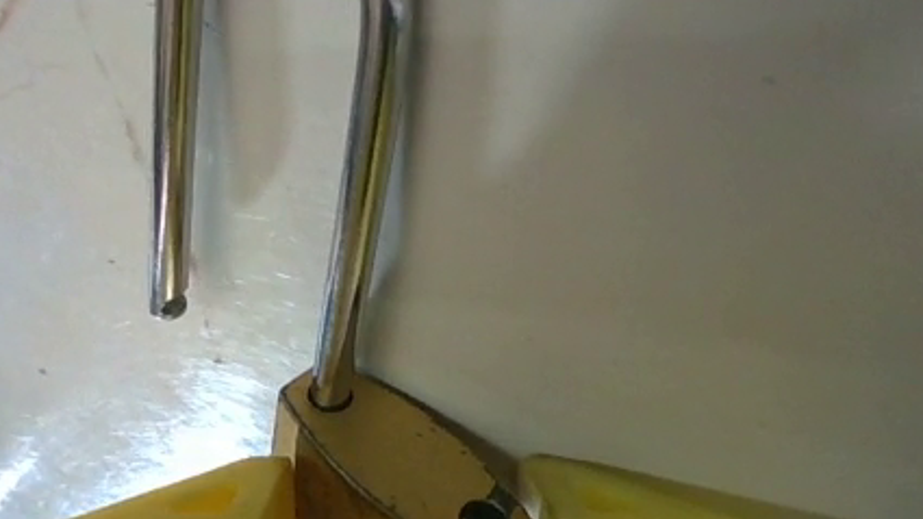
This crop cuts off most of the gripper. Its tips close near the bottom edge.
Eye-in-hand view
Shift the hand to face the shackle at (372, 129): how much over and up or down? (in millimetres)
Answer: left by 4, up by 44
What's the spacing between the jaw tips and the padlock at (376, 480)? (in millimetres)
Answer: 11
